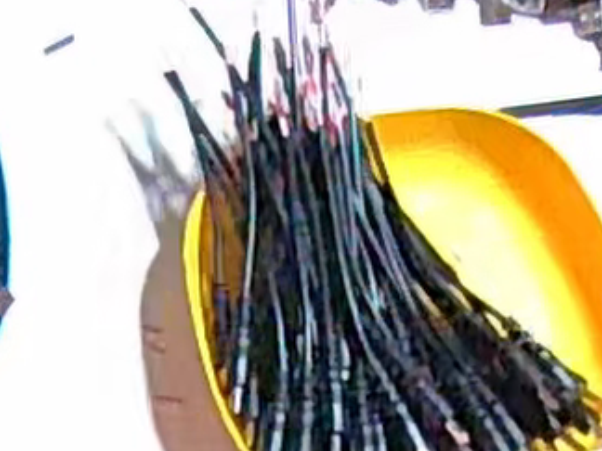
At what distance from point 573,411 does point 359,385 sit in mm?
66

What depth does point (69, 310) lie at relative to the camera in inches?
18.13

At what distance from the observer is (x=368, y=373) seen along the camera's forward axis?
0.40 m

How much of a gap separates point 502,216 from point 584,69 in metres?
0.08

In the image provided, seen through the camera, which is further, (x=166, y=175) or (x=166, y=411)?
(x=166, y=175)

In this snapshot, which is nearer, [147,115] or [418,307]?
[418,307]

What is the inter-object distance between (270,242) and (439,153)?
81mm

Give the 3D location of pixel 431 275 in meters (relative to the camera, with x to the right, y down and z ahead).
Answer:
(0.044, 0.017, 0.443)

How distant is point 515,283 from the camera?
17.90 inches

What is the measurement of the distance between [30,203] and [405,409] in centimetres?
16.7

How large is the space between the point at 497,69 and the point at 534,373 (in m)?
0.15

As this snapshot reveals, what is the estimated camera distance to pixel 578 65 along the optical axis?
512mm

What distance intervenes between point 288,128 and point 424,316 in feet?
0.26

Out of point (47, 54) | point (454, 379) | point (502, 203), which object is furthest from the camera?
point (47, 54)

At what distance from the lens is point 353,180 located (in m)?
0.44

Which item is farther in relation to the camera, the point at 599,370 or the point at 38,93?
the point at 38,93

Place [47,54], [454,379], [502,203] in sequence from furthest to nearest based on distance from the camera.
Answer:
[47,54] > [502,203] > [454,379]

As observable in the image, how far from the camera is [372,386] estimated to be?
0.40 m

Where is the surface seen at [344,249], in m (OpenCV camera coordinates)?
(0.014, 0.008, 0.423)

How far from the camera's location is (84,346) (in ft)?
1.49

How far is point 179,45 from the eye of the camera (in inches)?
20.48

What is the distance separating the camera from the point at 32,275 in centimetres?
46.7

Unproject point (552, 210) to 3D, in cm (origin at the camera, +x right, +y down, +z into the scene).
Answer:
(8.7, -0.5, 45.7)
